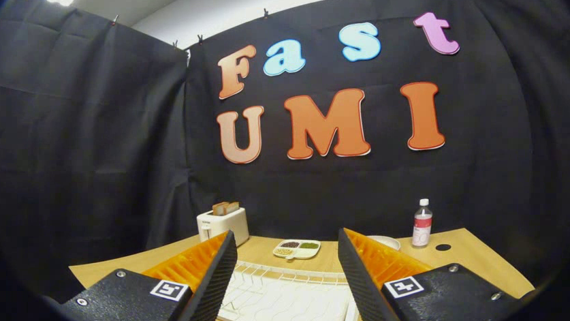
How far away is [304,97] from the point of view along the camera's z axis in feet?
3.170

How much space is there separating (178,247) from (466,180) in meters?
1.169

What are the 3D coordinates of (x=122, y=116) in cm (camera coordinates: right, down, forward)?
(-86.7, -24.6, 93.1)

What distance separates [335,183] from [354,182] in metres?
0.080

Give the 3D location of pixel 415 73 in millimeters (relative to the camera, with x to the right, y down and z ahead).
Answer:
(544, -400, 738)

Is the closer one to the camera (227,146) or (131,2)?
(227,146)

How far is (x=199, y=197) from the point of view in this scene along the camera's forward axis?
3.904 feet

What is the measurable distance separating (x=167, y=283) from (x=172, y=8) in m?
3.315

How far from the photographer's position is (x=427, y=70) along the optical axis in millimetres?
713

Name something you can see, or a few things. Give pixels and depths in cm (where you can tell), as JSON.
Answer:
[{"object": "clear bottle", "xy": [422, 223]}, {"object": "white bowl", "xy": [385, 241]}, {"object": "small white divided dish", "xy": [297, 249], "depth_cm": 73.1}, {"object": "wooden table", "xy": [477, 266]}, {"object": "white wire dish rack", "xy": [288, 304]}, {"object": "white toaster", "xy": [223, 223], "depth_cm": 72.9}]

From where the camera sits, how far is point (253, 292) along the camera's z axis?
1.498 ft

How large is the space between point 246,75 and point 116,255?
1.324 m

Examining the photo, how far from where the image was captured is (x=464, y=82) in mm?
638

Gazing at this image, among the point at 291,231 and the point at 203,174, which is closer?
the point at 291,231

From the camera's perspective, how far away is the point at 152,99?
43.42 inches

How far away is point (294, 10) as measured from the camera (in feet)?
3.273

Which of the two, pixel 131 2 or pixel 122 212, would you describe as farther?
pixel 131 2

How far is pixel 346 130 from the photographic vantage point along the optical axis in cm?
88.3
